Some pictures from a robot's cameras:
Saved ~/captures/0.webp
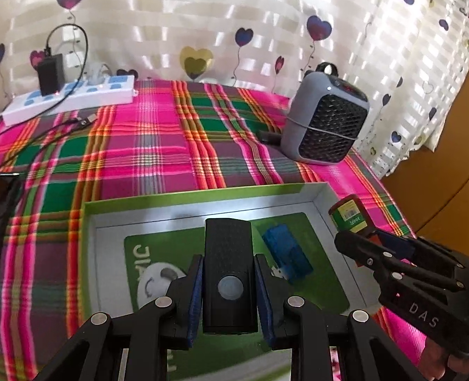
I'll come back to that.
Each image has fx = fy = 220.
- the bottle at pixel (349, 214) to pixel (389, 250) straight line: 4.5 cm
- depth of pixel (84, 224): 12.4 cm
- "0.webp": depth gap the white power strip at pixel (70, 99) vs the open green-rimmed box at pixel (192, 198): 7.1 cm
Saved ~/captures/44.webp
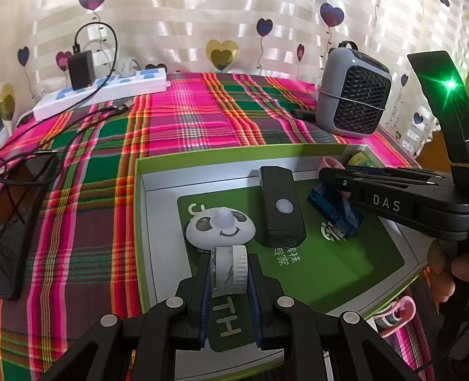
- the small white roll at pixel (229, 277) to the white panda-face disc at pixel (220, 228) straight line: 3.2 cm
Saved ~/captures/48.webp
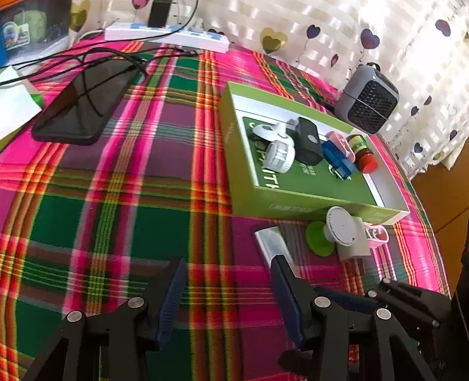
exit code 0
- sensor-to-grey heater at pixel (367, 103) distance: 31.4 cm
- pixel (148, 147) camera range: 16.6 cm
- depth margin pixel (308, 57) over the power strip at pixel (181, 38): 15.2 cm
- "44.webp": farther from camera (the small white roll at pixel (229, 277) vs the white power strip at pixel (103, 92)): the white power strip
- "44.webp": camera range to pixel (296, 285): 13.0 cm
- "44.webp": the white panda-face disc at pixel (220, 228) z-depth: 12.7 cm
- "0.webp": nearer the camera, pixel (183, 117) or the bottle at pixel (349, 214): the bottle at pixel (349, 214)
